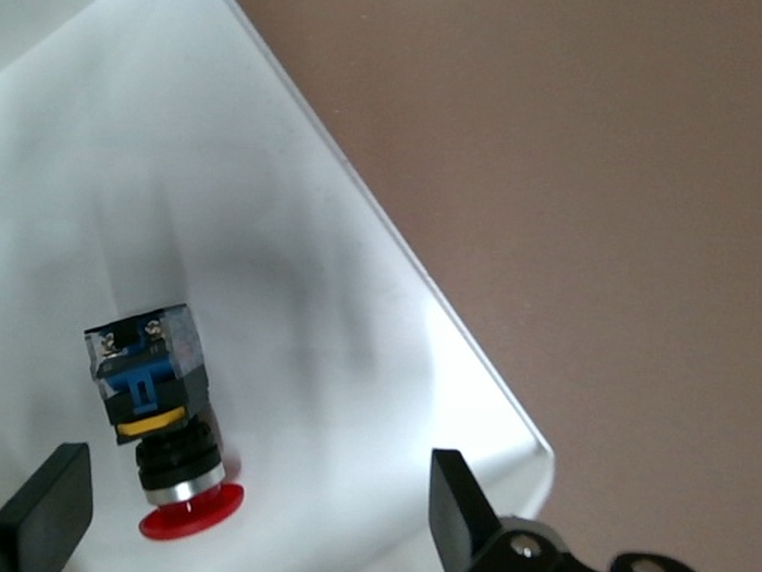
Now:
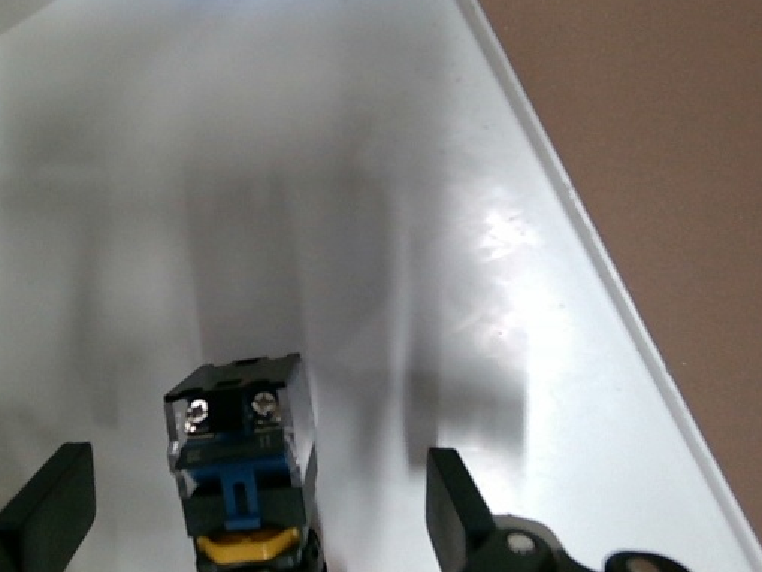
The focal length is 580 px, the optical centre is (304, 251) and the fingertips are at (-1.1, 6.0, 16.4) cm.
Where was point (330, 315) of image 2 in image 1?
[205, 276]
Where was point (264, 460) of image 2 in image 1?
[155, 363]
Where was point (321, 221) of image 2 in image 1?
[192, 211]
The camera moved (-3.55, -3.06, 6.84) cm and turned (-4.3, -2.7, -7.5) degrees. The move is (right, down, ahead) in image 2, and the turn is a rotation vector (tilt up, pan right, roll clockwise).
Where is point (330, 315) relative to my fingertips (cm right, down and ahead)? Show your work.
Same point in image 1: (205, 276)
Lens distortion: small
Without the rotation = (205, 276) rotated by (4.3, 2.7, 7.5) degrees = (233, 221)
Disparity in x = 233 − 330 = -97 px
Pixels from centre = 233 − 304 = -71 px
Depth = (focal length × move right − pixels from centre × move ahead) / disparity = (580 × (-3.55) − (-71) × 6.84) / (-97) = (-2059 − (-485.64)) / (-97) = -1573.36 / (-97) = 16.2 cm
Right of the camera = (x − centre x) × depth / focal length = (330 − 304) × 16.2 / 580 = 0.7 cm
Down from the camera = (y − centre y) × depth / focal length = (315 − 251) × 16.2 / 580 = 1.8 cm
From the fingertips = (right, down, depth) − fingertips = (0.7, 1.8, 16.2) − (-1.1, 6.0, 16.4) = (1.8, -4.2, -0.2) cm
Would the fingertips close on that exact spot? no
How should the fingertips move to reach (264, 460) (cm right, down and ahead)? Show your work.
Same point in image 1: (155, 363)
Lens distortion: small
Without the rotation = (155, 363) rotated by (4.3, 2.7, 7.5) degrees = (175, 299)
Disparity in y = 299 − 460 = -161 px
Pixels from centre = 299 − 251 = 48 px
Depth = (focal length × move down − pixels from centre × move ahead) / disparity = (580 × (-3.06) − 48 × 6.84) / (-161) = (-1774.8 − 328.32) / (-161) = -2103.12 / (-161) = 13.1 cm
Right of the camera = (x − centre x) × depth / focal length = (264 − 304) × 13.1 / 580 = -0.9 cm
Down from the camera = (y − centre y) × depth / focal length = (460 − 251) × 13.1 / 580 = 4.7 cm
From the fingertips = (right, down, depth) − fingertips = (-0.9, 4.7, 13.1) − (-1.1, 6.0, 16.4) = (0.2, -1.3, -3.3) cm
Would the fingertips close on that exact spot? maybe
